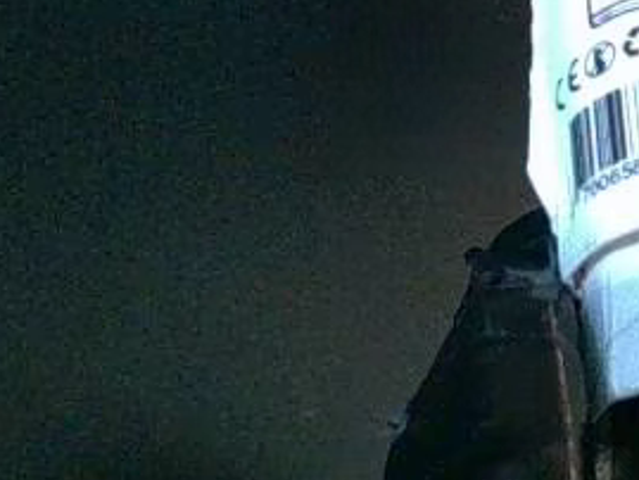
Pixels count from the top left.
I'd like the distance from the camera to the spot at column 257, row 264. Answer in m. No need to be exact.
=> about 0.39 m
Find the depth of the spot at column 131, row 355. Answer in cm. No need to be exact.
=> about 37 cm
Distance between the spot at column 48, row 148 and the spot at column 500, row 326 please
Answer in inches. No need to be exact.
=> about 10 in
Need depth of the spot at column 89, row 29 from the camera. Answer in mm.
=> about 306 mm
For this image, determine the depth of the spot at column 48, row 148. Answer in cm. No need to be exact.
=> about 32 cm
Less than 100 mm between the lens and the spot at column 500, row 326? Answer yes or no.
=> yes
